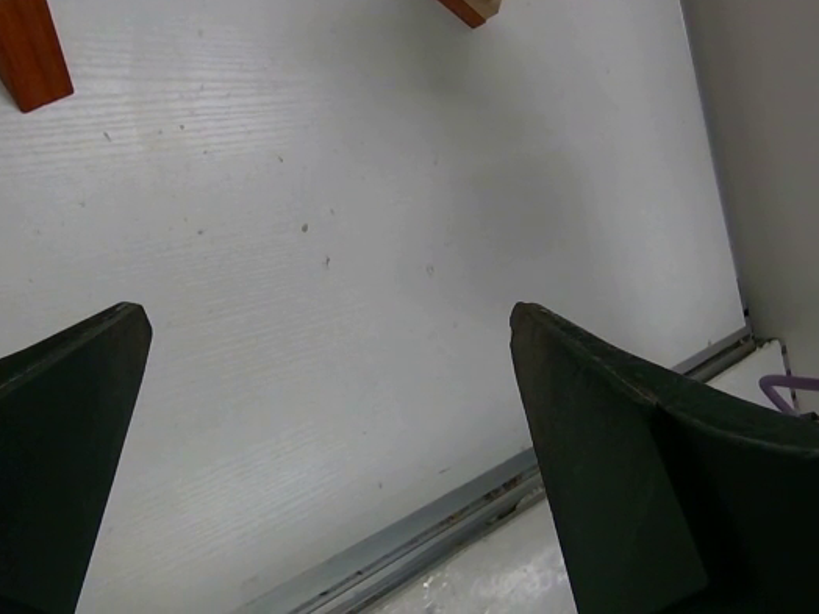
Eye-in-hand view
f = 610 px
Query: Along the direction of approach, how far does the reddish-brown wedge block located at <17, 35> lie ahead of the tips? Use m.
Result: 0.175 metres.
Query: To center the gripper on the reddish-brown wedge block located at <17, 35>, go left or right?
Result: Left.
